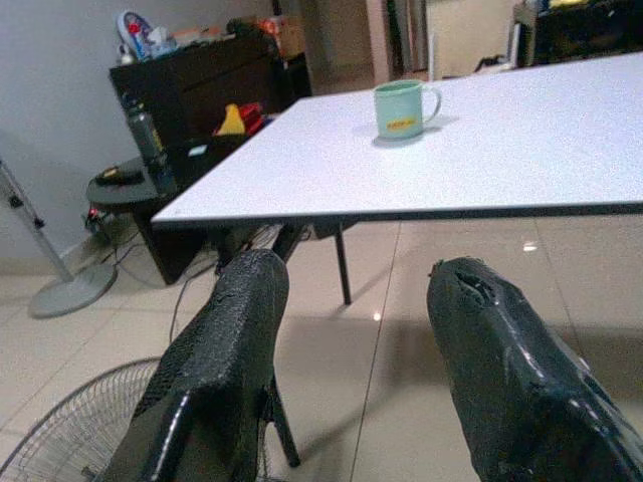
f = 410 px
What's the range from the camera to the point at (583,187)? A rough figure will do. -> 0.40 metres
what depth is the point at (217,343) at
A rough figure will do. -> 0.06 metres
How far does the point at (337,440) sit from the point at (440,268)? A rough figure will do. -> 0.93 metres
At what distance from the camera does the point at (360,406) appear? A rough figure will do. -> 0.98 metres
